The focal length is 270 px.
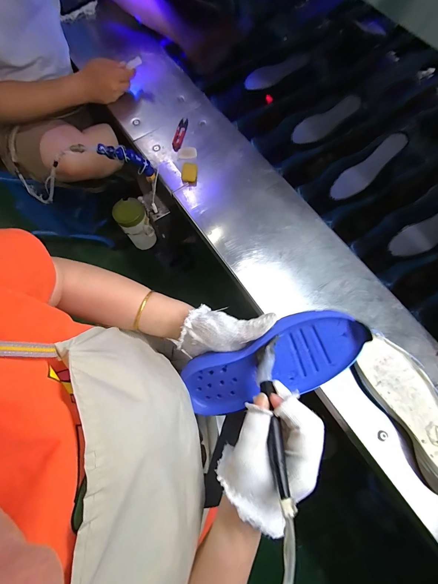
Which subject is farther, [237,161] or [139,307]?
[237,161]

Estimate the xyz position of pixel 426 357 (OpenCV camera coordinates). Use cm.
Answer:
(38.8, 12.3, 50.3)

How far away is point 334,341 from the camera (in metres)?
0.312

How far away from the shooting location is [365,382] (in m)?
0.469

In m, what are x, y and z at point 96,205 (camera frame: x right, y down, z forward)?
(-0.549, -0.388, 1.205)

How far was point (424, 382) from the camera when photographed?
1.529 ft

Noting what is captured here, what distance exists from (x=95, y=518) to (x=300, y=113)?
2.995 ft

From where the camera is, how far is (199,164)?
667mm

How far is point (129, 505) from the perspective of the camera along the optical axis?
0.175m

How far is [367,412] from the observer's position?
488 mm

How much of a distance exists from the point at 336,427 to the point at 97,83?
1440 mm

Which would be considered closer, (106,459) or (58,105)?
(106,459)

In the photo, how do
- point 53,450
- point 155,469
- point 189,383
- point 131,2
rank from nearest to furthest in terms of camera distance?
point 53,450 → point 155,469 → point 189,383 → point 131,2

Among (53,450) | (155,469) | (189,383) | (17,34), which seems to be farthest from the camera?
(17,34)

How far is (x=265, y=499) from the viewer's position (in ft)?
0.782

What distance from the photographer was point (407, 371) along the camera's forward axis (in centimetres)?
47.8

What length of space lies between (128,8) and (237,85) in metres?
0.436

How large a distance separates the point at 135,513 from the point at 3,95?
876mm

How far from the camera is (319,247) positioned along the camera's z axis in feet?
1.892

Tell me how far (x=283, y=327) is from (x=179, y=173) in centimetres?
49.9

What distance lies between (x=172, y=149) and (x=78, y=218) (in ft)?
2.452

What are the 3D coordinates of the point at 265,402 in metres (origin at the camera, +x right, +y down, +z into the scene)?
(0.046, 0.108, 0.264)

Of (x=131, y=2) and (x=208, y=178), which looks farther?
(x=131, y=2)
